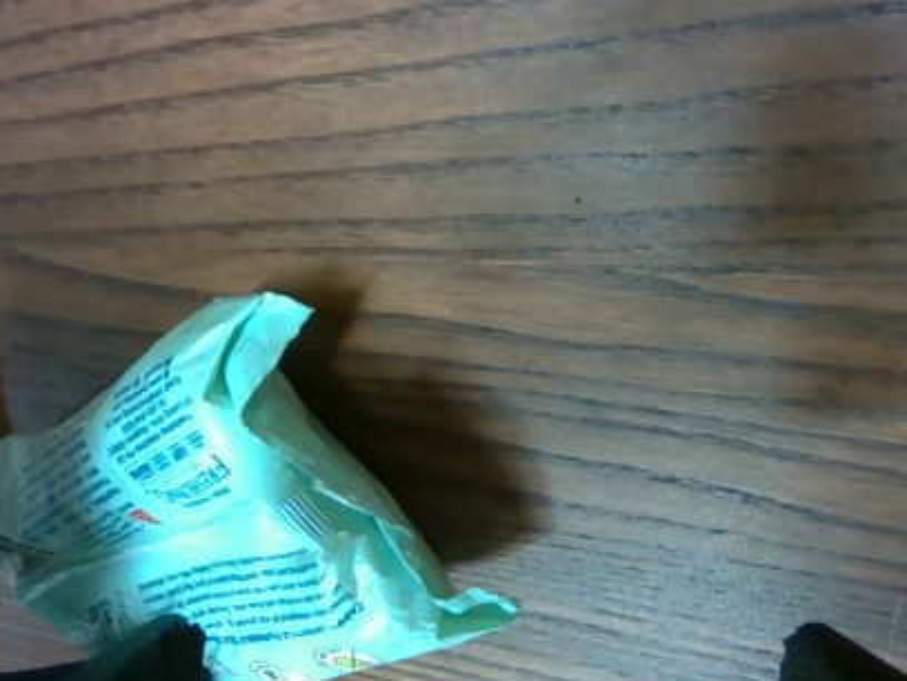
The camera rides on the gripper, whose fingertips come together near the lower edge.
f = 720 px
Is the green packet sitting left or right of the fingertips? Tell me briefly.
From what I can see, left.
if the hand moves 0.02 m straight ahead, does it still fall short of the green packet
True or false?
True.
